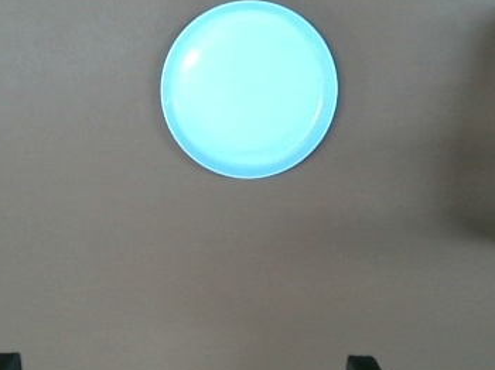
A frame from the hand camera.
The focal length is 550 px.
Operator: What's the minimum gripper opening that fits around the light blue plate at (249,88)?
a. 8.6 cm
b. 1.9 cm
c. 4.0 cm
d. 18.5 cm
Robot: d. 18.5 cm
